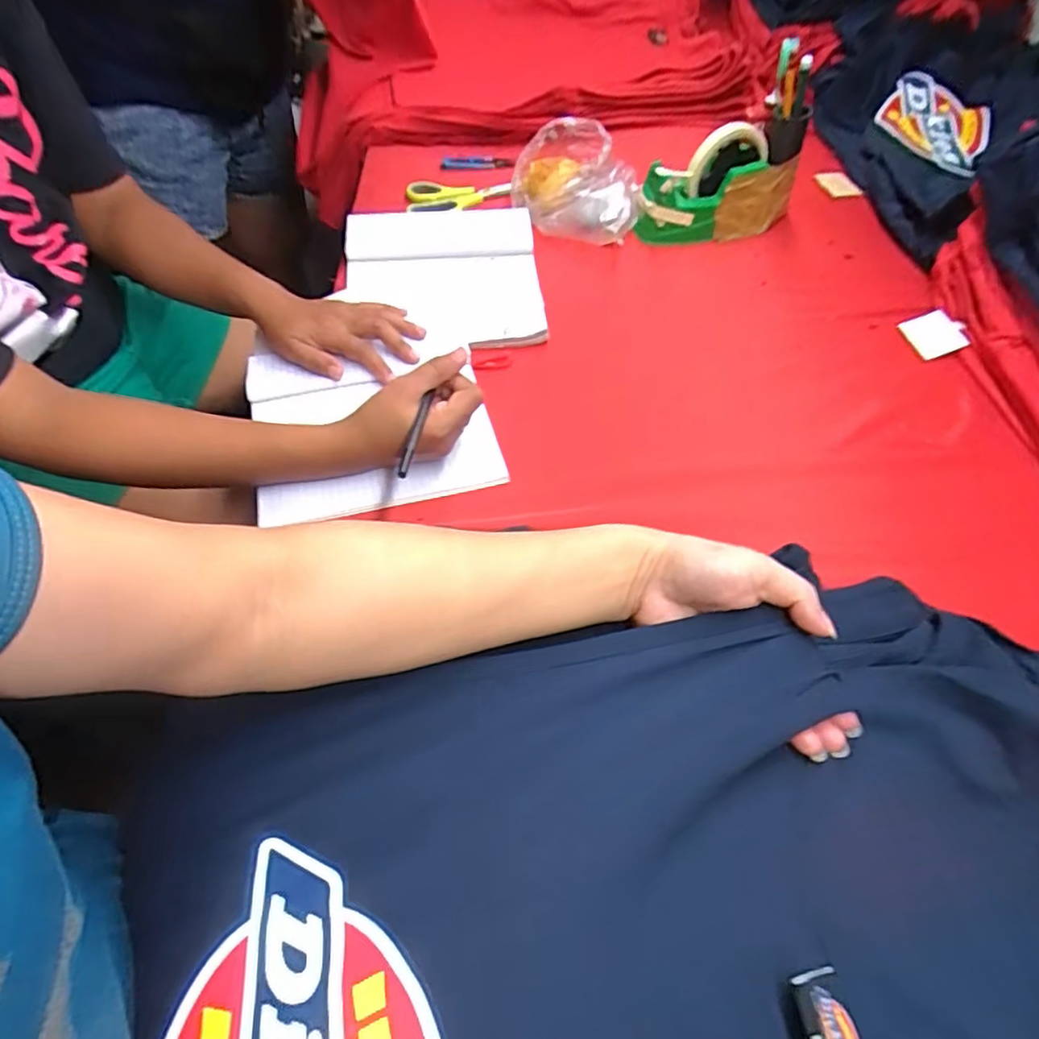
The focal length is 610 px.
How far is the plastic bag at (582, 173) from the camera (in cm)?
69.0
